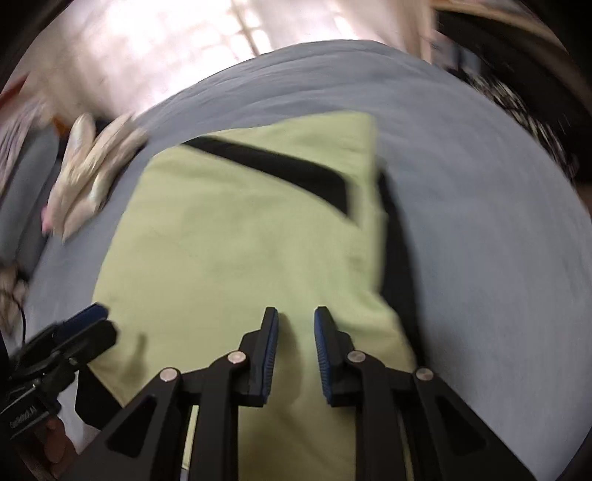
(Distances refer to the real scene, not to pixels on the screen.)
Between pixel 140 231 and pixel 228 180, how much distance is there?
0.098 m

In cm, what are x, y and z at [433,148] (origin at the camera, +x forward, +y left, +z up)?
(18.4, -14.1, 11.0)

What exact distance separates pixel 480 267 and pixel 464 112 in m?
0.262

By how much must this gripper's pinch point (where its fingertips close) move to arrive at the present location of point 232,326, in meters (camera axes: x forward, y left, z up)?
(-0.010, 0.037, -0.003)

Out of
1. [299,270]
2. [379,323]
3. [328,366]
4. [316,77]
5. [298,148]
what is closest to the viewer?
[328,366]

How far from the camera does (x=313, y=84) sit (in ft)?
1.143

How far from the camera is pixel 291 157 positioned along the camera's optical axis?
158 mm

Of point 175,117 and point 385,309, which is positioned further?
point 175,117

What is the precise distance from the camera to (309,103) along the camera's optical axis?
0.977 ft

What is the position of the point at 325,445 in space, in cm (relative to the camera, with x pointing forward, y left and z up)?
(7.9, -1.3, -9.0)

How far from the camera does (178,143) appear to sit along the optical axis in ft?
1.170

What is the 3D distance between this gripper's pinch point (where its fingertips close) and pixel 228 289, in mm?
45

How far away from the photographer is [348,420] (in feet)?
0.276

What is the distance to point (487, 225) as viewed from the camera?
0.421 feet

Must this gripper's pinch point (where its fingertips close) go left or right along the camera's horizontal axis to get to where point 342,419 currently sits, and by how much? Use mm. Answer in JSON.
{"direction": "right", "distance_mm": 20}

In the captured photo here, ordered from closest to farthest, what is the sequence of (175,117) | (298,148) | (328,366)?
(328,366), (298,148), (175,117)

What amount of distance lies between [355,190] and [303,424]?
139 mm

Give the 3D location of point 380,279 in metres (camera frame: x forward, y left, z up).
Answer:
(0.118, -0.045, -0.013)

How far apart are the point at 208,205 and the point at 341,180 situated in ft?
0.327

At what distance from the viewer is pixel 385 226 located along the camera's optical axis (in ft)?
0.454

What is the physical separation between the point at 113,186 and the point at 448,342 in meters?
0.606

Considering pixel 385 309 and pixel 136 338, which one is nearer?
pixel 385 309

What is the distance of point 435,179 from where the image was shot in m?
0.164

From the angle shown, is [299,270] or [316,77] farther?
[316,77]

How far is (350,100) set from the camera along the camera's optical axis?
0.911 feet

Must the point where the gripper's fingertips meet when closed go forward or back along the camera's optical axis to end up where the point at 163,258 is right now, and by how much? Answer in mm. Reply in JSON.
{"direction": "forward", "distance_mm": 23}

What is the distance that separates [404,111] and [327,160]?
189 mm
